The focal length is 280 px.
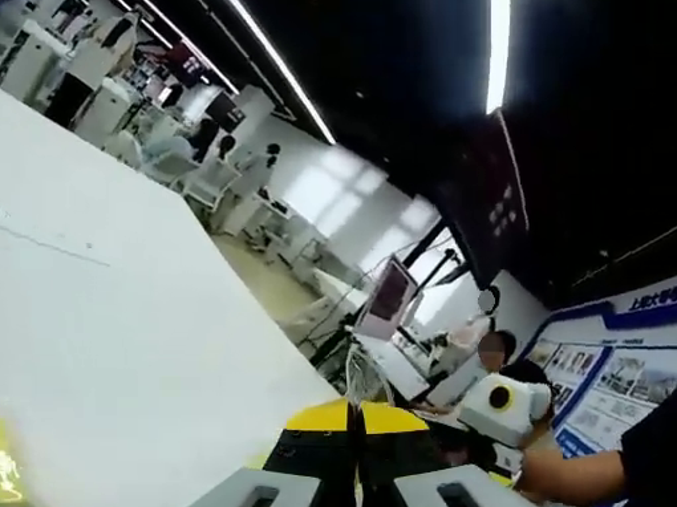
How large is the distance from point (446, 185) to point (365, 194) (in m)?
4.586

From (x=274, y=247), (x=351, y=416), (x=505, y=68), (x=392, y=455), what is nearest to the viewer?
(x=392, y=455)

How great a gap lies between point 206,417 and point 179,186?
110.57 inches

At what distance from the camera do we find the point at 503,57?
3.861ft

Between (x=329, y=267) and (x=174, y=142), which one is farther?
(x=329, y=267)

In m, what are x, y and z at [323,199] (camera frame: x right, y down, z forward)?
(-0.294, -1.019, 5.276)

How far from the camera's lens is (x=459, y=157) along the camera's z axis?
0.633 meters

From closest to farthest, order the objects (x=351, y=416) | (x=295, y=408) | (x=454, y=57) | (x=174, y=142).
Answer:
(x=351, y=416), (x=295, y=408), (x=174, y=142), (x=454, y=57)

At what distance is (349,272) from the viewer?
473.8cm

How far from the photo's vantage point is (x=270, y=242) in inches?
184.02

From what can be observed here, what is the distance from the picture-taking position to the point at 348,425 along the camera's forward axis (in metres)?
0.087

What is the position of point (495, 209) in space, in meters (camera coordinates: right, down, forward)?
(0.494, -0.147, 0.785)

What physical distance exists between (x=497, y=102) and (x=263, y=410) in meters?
2.173

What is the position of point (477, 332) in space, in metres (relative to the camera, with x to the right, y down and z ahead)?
(1.173, 0.662, 2.113)

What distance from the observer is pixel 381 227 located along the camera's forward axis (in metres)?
4.894

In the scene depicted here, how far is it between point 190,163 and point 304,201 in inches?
136.39

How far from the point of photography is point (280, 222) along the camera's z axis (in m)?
4.902

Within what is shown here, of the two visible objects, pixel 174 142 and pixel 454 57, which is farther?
pixel 454 57

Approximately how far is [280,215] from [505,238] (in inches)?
168.45

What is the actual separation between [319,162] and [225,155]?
302.8 cm

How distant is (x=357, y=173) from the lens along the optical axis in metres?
5.294

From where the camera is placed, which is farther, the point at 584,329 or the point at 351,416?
the point at 584,329

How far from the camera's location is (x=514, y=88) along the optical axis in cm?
164.3
